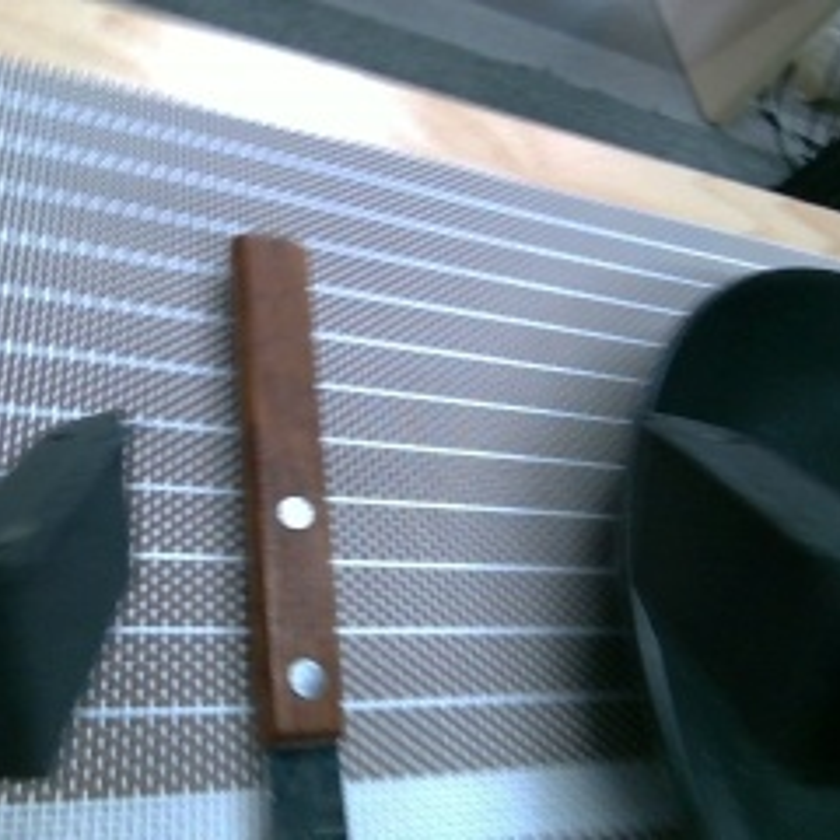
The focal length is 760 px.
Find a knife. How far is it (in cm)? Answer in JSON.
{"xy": [292, 579], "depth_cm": 12.6}
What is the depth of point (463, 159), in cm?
21.2
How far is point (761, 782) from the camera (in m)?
0.135
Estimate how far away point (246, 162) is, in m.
0.181
